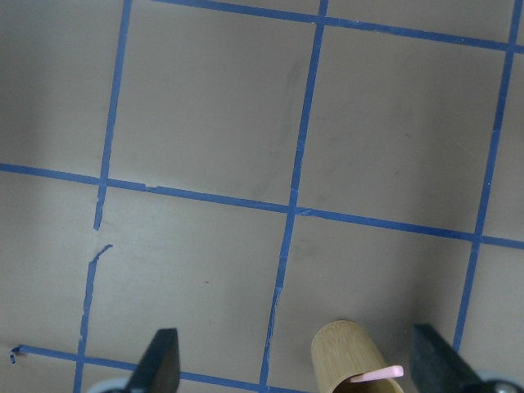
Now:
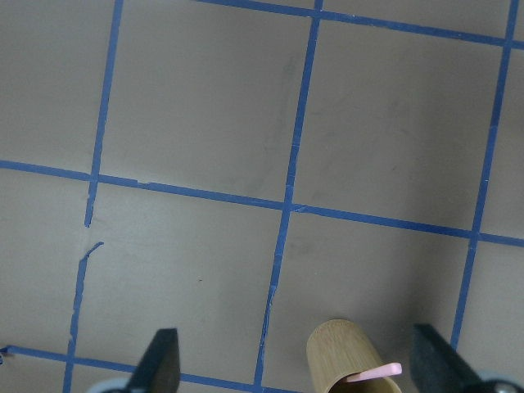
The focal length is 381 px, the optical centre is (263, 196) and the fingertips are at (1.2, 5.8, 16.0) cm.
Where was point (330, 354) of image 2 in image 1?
[334, 355]
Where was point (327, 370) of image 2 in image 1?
[332, 371]
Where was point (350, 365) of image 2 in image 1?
[353, 366]
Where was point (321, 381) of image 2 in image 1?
[325, 382]
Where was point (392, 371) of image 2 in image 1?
[395, 373]
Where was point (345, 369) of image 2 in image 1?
[348, 370]
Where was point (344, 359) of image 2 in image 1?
[347, 359]
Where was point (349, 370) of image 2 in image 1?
[352, 371]
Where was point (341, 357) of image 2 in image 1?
[344, 358]
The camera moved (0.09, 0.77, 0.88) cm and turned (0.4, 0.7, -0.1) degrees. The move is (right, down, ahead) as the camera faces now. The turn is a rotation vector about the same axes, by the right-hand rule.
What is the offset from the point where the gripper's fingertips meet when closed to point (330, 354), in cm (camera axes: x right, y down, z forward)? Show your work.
In image 1: (334, 355)
Lens distortion: small
With the camera's turn undone = (334, 355) rotated by (-0.4, -0.7, 0.1) degrees = (329, 358)
Shift in y = 358 - 354 = 4 px, too small to triangulate
Estimated depth ≈ 39.8 cm
Right of the camera = (x - centre x) × depth / focal length = (330 - 263) × 39.8 / 381 = 7.0 cm
Down from the camera = (y - centre y) × depth / focal length = (354 - 196) × 39.8 / 381 = 16.5 cm
From the fingertips = (right, down, depth) - fingertips = (7.0, 16.5, 39.8) - (1.2, 5.8, 16.0) = (5.8, 10.7, 23.8) cm
Between the fingers? no
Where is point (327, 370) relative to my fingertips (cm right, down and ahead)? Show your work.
In image 1: (332, 371)
Lens distortion: small
With the camera's turn undone = (332, 371) rotated by (-0.4, -0.7, 0.1) degrees = (327, 374)
Shift in y = 374 - 370 = 4 px, too small to triangulate
Estimated depth ≈ 37.8 cm
Right of the camera = (x - centre x) × depth / focal length = (327 - 263) × 37.8 / 381 = 6.3 cm
Down from the camera = (y - centre y) × depth / focal length = (370 - 196) × 37.8 / 381 = 17.3 cm
From the fingertips = (right, down, depth) - fingertips = (6.3, 17.3, 37.8) - (1.2, 5.8, 16.0) = (5.1, 11.5, 21.8) cm
Between the fingers? no
